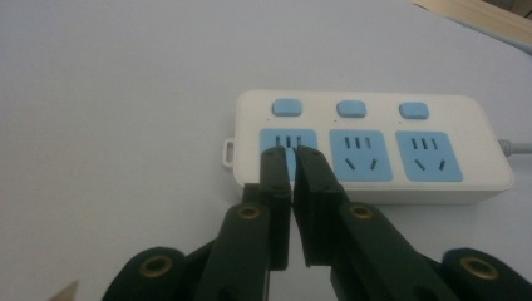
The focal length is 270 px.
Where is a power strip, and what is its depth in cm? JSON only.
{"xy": [409, 147], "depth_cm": 16.5}
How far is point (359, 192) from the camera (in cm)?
15.5
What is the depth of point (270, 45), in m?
0.24
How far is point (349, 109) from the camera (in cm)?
17.3
